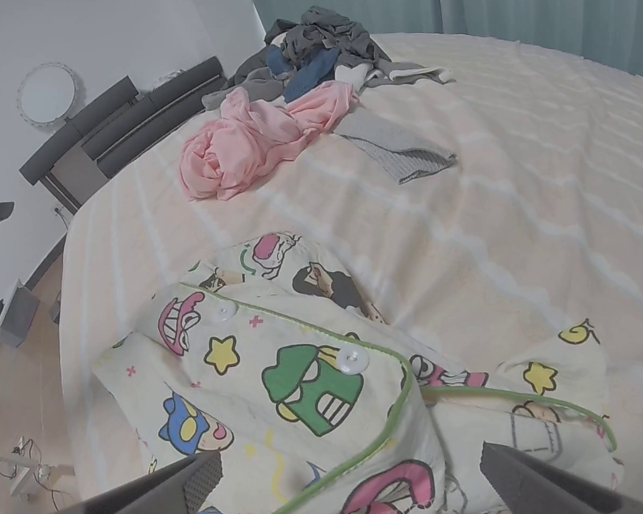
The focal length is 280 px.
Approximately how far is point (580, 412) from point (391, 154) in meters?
0.312

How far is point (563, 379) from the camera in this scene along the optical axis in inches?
4.44

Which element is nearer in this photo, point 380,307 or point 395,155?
point 380,307

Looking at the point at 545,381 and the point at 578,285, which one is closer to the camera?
the point at 545,381

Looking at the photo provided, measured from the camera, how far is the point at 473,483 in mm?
81

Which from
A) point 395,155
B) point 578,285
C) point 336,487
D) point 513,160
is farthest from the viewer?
point 395,155

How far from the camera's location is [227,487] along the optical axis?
4.08 inches

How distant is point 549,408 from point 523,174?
229mm

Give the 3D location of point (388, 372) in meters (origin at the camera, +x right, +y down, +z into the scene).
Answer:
(0.030, 0.052, 0.117)

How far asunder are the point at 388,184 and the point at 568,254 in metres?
0.184

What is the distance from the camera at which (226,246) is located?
309 mm

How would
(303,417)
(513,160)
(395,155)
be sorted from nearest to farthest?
(303,417), (513,160), (395,155)

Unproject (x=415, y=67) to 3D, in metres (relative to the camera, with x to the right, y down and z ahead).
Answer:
(0.185, -0.404, 0.520)

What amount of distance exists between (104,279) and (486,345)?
0.503 meters

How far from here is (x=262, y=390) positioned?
126 mm

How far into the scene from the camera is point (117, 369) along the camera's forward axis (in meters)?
0.171

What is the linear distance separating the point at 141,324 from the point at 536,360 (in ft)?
0.884

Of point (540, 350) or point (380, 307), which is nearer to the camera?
point (540, 350)

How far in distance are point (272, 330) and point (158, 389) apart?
0.090 meters

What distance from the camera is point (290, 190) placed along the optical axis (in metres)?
0.340

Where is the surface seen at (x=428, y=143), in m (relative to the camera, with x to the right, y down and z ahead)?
(0.121, -0.136, 0.307)

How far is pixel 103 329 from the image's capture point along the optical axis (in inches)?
11.67

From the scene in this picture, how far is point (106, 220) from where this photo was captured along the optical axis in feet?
1.801
